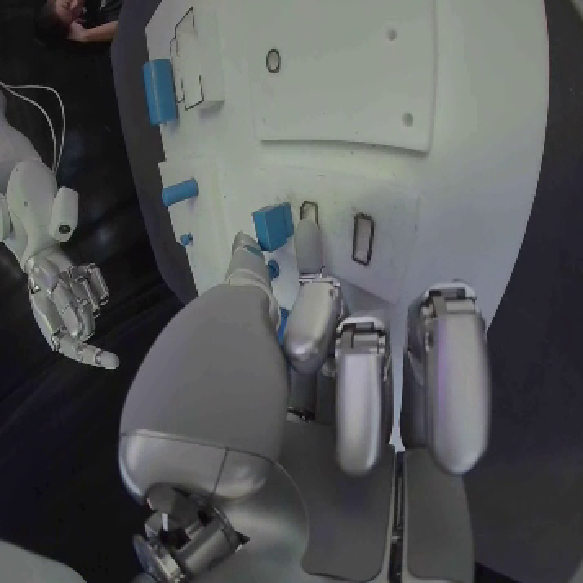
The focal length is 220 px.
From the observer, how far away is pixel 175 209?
0.883 ft

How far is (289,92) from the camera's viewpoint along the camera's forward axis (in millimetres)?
111

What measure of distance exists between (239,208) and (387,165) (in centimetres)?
13.6

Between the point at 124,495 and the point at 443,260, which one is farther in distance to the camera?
the point at 124,495

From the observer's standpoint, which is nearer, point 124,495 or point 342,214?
point 342,214

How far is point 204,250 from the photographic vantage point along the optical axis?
0.26 m

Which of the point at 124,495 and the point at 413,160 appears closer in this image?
the point at 413,160

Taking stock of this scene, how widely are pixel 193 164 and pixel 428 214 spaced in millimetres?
212

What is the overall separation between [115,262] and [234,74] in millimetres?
1053

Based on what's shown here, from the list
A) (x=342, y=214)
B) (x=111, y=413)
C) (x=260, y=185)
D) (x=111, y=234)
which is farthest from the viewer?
(x=111, y=234)

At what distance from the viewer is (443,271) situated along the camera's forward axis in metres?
0.10

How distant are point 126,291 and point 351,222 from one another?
47.16 inches

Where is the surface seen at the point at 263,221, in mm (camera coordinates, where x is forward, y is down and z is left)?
(135, -35, 17)

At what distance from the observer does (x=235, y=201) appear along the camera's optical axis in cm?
19.5

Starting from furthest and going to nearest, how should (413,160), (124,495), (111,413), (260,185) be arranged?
(111,413)
(124,495)
(260,185)
(413,160)

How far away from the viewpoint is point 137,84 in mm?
252

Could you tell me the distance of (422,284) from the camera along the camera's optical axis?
0.12 m

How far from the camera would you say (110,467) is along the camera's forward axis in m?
0.42

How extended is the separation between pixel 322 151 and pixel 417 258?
7.4 centimetres

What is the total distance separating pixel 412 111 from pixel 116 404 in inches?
34.71

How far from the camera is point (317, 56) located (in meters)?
0.09

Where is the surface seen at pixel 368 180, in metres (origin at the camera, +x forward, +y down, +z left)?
(0.108, -0.047, -0.041)

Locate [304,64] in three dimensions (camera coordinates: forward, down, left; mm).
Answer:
(98, -100, -9)
